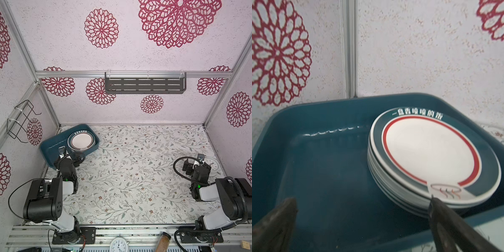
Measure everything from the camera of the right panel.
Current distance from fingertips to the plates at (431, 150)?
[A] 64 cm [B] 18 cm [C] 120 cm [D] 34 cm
[B] 18 cm
